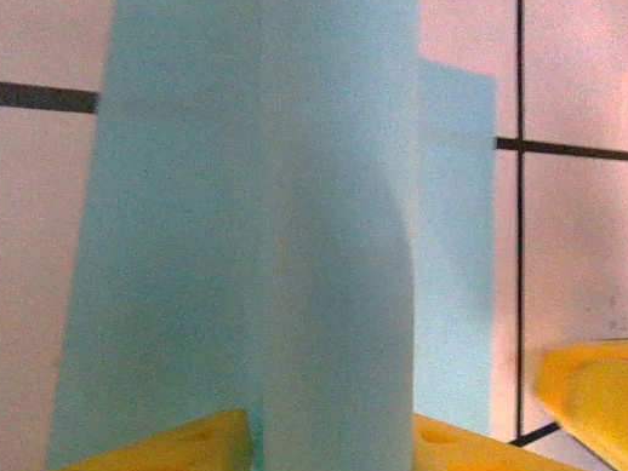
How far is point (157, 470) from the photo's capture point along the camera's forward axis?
0.069 m

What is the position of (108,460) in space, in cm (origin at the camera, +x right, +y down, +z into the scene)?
(-3.1, 3.4, 6.9)

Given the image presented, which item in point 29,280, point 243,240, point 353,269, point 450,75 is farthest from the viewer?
point 450,75

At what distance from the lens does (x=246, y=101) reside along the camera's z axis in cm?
10.3

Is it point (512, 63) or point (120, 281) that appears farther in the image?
point (512, 63)

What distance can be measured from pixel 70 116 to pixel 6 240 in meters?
0.024

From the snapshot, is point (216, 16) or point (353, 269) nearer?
point (353, 269)

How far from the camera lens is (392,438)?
5.9cm

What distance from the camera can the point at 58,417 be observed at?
0.273 feet

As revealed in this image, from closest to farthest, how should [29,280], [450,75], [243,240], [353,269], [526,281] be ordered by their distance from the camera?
[353,269] → [29,280] → [243,240] → [450,75] → [526,281]

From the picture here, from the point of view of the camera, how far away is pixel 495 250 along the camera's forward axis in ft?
0.494

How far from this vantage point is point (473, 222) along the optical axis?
0.474ft

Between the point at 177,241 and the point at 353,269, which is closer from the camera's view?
the point at 353,269

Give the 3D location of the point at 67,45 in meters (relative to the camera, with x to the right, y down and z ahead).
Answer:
(-0.043, -0.033, 0.084)

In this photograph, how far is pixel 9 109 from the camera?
0.080 m

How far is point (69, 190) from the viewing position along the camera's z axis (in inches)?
3.32

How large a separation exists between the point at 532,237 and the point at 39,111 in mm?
146

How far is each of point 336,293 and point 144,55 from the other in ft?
0.213

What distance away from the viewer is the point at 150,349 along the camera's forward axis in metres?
0.092

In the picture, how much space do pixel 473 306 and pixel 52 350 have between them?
0.113 meters

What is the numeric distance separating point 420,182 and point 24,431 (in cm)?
10.6

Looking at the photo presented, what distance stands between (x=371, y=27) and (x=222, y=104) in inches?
2.03

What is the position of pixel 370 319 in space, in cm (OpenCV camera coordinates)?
(0.7, 1.0, 5.6)
